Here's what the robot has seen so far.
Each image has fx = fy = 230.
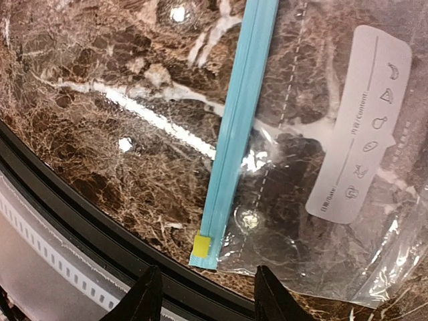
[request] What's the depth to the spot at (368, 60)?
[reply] Around 0.078 metres.
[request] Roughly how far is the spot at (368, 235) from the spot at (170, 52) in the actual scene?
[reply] It's about 0.142 metres.
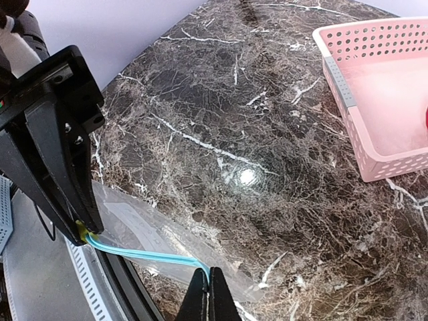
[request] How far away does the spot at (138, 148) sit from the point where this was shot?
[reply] I'd estimate 0.411 metres.
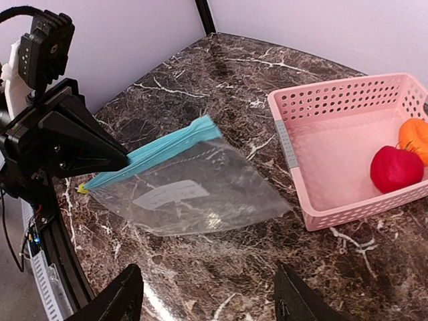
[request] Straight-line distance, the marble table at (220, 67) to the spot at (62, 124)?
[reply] My estimate is 0.496 metres.
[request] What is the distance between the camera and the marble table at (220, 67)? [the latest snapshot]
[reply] Approximately 0.572 metres.
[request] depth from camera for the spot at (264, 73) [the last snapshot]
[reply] The depth is 0.508 metres.
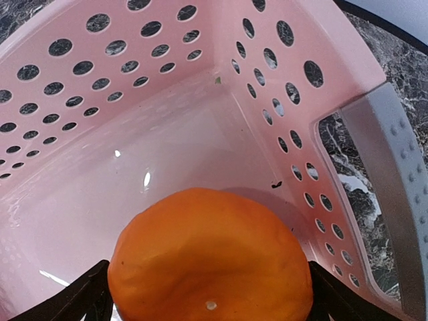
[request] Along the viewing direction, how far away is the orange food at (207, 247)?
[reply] Somewhere near 0.067 metres.
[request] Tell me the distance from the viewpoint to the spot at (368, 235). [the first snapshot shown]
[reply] It's about 0.101 metres away.
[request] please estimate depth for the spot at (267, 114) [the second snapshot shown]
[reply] Close to 0.330 metres.
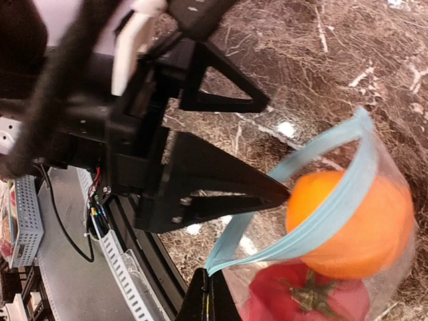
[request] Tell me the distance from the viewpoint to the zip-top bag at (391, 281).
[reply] Approximately 0.144 metres.
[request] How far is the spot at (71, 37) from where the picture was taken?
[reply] The spot at (71, 37) sits about 0.066 metres away.
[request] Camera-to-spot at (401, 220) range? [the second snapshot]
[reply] Approximately 0.192 metres.
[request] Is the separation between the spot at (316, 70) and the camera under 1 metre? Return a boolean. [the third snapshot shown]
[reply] true
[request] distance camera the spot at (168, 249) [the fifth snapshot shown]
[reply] 0.282 metres from the camera.
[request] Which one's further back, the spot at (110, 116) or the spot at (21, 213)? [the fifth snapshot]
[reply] the spot at (21, 213)
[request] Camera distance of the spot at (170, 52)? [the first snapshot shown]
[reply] About 0.101 metres from the camera.
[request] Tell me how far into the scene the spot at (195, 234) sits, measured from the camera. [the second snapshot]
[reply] 0.294 metres or so.
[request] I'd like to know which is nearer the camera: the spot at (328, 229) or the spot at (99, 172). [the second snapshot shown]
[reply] The spot at (328, 229), it seems.
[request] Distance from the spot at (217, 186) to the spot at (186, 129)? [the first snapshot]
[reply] Straight line: 0.032 metres.
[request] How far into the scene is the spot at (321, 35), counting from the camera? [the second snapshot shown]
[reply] I'd estimate 0.257 metres.
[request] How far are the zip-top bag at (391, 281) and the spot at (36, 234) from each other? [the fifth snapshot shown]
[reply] Best guess: 0.742 metres.
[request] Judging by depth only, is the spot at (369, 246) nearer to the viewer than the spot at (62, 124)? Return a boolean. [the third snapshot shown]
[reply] false
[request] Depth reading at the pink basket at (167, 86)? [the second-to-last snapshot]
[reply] Approximately 0.121 metres.
